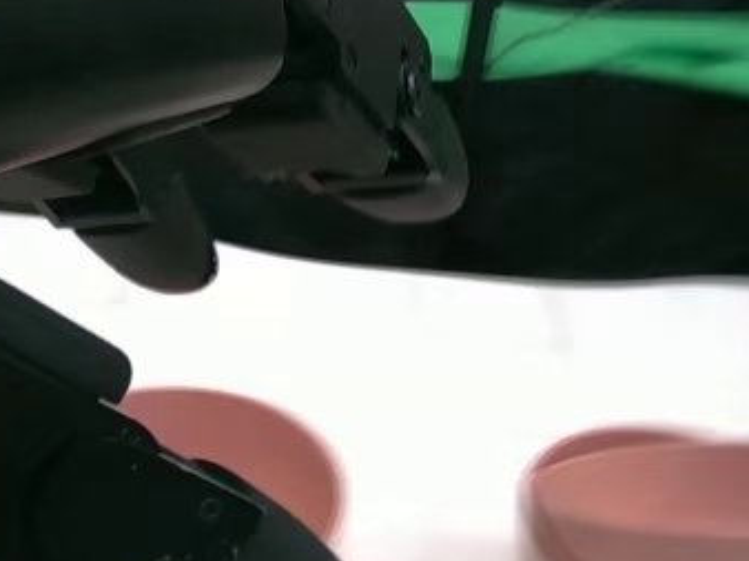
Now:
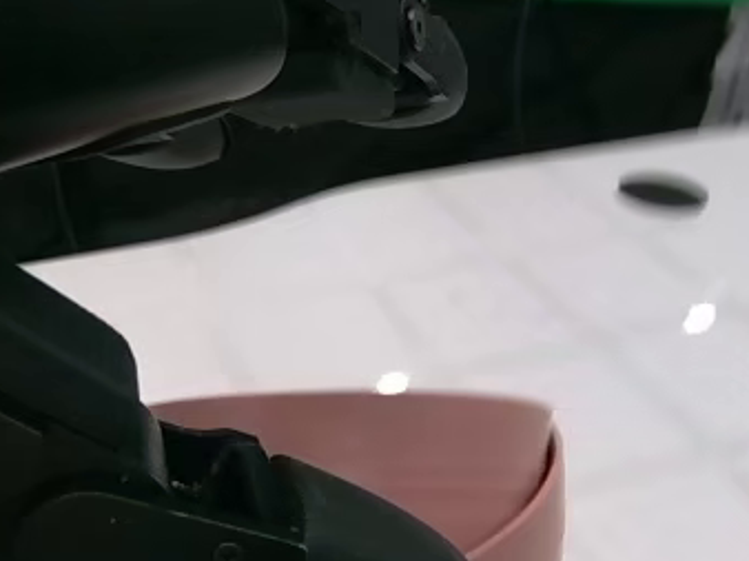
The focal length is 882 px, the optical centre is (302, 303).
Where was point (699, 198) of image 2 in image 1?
out of view
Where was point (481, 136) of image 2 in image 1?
out of view
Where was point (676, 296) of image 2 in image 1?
out of view
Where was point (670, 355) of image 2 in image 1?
out of view
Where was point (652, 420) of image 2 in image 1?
out of view
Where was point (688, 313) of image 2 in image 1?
out of view
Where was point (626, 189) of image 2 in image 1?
out of view
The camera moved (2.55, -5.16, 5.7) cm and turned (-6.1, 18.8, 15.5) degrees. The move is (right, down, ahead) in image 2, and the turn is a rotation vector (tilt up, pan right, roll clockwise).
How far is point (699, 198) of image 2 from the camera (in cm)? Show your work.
Same point in image 1: out of view, so can't triangulate
Depth ≈ 58.3 cm
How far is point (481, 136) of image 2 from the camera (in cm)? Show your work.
Same point in image 1: out of view, so can't triangulate
Depth ≈ 87.5 cm
